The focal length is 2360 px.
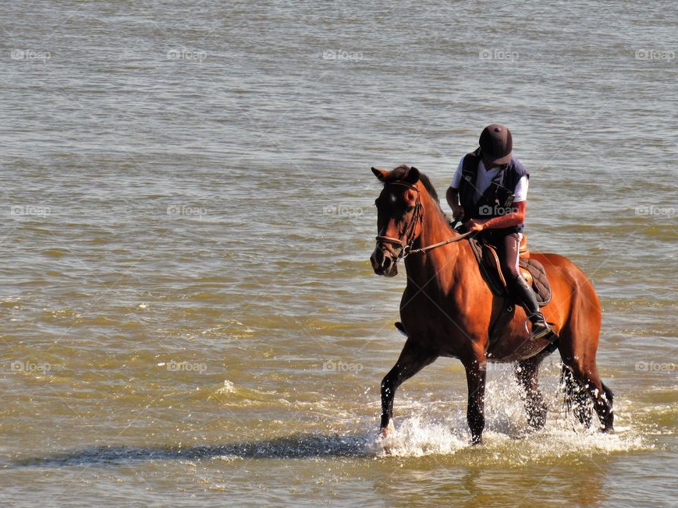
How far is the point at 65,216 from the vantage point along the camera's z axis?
33.6m

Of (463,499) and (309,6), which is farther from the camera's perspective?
(309,6)

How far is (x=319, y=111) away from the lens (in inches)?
1817

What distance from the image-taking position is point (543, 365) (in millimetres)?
24621

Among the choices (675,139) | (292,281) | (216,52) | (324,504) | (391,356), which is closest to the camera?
(324,504)

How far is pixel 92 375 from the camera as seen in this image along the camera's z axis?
22.5 m

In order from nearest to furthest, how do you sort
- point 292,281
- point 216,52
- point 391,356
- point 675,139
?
point 391,356 < point 292,281 < point 675,139 < point 216,52

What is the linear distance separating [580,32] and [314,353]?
38.2 metres

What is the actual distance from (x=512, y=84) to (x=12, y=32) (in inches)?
493

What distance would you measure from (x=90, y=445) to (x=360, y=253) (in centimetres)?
1259

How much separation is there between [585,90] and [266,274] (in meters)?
22.8

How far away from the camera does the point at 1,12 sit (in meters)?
60.0

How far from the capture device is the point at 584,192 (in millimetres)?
37924

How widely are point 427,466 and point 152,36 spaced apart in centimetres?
4007

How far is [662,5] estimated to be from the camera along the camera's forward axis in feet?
224

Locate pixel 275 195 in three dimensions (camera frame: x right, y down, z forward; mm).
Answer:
(-977, -898, 36463)

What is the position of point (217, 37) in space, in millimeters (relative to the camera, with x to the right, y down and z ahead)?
(-2974, -5291, 57636)

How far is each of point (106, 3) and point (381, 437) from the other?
4676cm

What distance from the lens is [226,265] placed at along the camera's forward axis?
29.9m

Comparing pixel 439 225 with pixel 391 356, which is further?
pixel 391 356

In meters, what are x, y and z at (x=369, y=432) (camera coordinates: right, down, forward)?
(0.26, 1.50, 19.80)

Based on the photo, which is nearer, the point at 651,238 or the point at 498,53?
the point at 651,238

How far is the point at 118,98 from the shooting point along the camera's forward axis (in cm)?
4726
